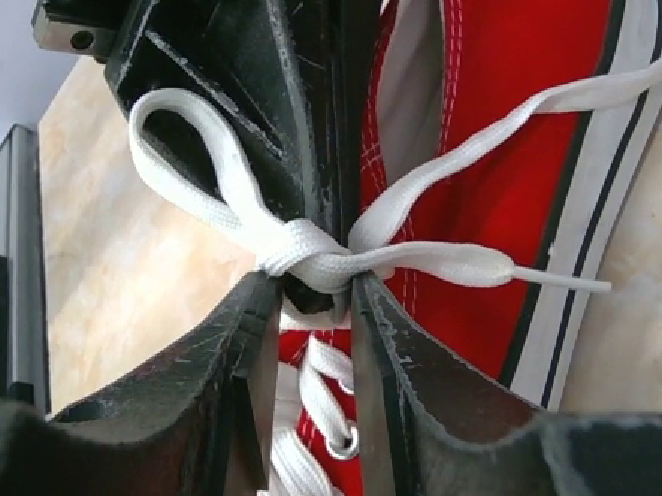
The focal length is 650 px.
axial distance tip to the sneaker at column 526, row 11 = 58 mm.
the sneaker at column 526, row 11 horizontal side vs hand = Right.
the white shoelace at column 293, row 248 offset left or right = 3 mm left.
